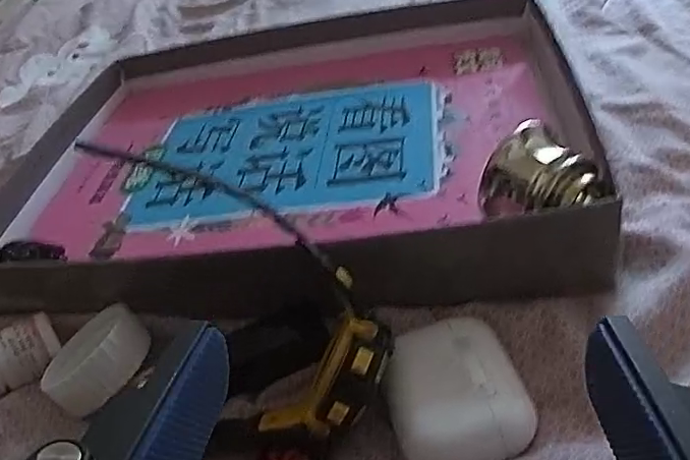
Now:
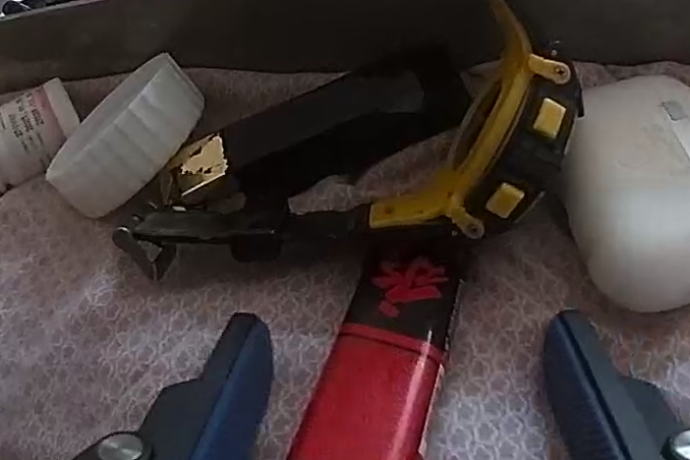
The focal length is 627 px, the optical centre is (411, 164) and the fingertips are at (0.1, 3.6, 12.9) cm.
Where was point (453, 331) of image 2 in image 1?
out of view
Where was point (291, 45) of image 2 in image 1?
[209, 301]
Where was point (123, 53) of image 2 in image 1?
[90, 295]
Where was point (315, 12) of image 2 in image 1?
[223, 282]
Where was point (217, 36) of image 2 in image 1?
[156, 293]
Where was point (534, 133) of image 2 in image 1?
[352, 372]
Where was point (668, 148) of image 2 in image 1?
[456, 370]
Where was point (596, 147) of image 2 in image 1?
[407, 373]
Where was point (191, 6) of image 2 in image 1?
[135, 272]
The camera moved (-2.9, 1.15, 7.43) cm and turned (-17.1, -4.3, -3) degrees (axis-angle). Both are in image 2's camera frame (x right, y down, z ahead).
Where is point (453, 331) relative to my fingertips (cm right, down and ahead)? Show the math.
In image 1: out of view, so can't triangulate
Depth ≈ 12.5 cm
Right of the camera = (x - centre x) · depth / focal length = (453 - 411) · 12.5 / 627 = 0.8 cm
Down from the camera = (y - centre y) · depth / focal length = (331 - 164) · 12.5 / 627 = 3.3 cm
From the fingertips = (right, down, depth) - fingertips = (0.8, 3.3, 12.5) - (0.1, 3.6, 12.9) = (0.7, -0.3, -0.4) cm
Is that point where the fingertips would close? yes
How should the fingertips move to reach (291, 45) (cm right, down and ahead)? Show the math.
In image 1: (209, 301)
Lens distortion: too large to triangulate
Depth ≈ 16.9 cm
Right of the camera = (x - centre x) · depth / focal length = (291 - 411) · 16.9 / 627 = -3.2 cm
Down from the camera = (y - centre y) · depth / focal length = (45 - 164) · 16.9 / 627 = -3.2 cm
From the fingertips = (right, down, depth) - fingertips = (-3.2, -3.2, 16.9) - (0.1, 3.6, 12.9) = (-3.3, -6.8, 4.0) cm
Is that point where the fingertips would close? no
